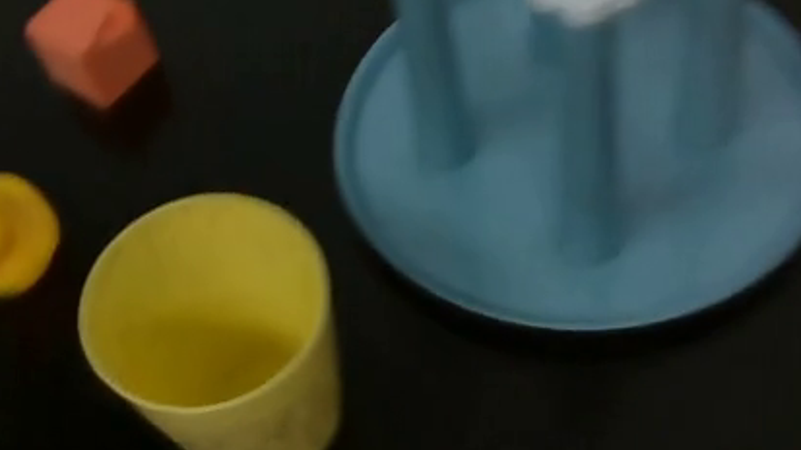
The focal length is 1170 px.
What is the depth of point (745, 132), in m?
0.46
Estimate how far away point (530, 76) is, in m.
0.49
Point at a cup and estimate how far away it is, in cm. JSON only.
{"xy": [204, 313], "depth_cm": 41.6}
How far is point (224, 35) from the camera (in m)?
0.55
